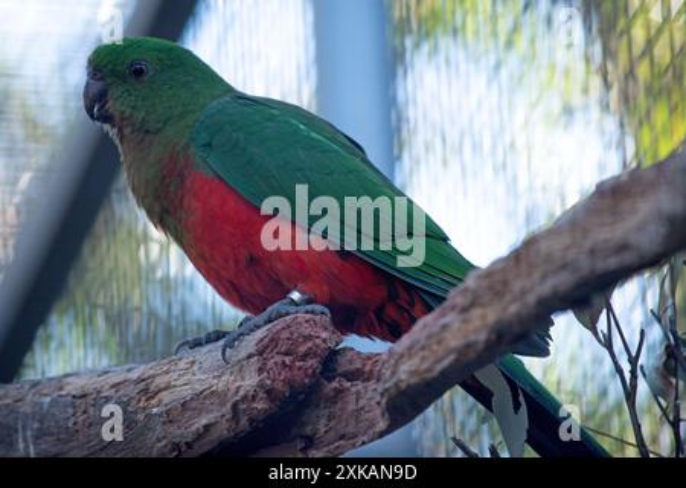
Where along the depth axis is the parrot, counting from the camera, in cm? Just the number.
92.9
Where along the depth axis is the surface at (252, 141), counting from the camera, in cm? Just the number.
94.8
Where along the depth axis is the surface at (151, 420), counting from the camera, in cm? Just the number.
89.5
